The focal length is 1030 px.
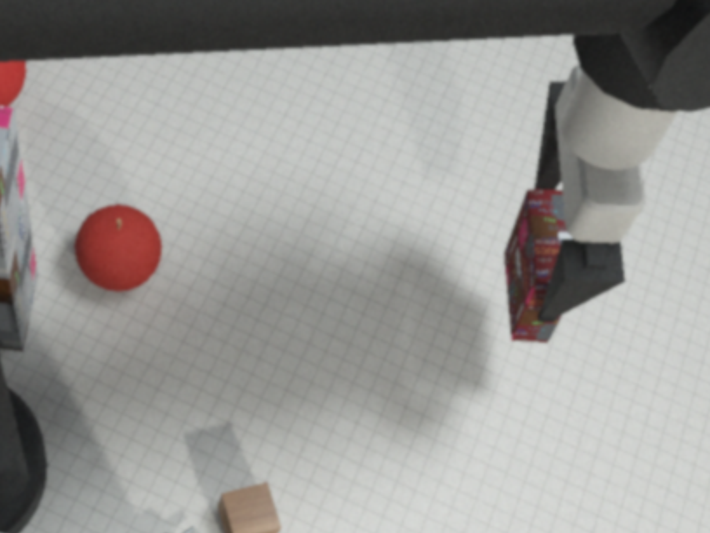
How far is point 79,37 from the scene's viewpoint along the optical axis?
30.1 centimetres

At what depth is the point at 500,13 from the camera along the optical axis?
1.245 feet

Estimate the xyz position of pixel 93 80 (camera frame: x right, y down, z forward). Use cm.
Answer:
(-22.0, -15.6, 86.0)

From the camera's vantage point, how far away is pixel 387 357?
2.611 ft

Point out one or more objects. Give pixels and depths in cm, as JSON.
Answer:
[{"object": "block", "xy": [249, 516], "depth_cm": 68.1}]

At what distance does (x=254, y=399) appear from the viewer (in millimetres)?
757

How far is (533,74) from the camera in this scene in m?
0.960

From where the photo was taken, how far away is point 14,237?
63.7 centimetres

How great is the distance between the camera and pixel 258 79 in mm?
896

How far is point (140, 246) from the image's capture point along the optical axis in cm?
73.4
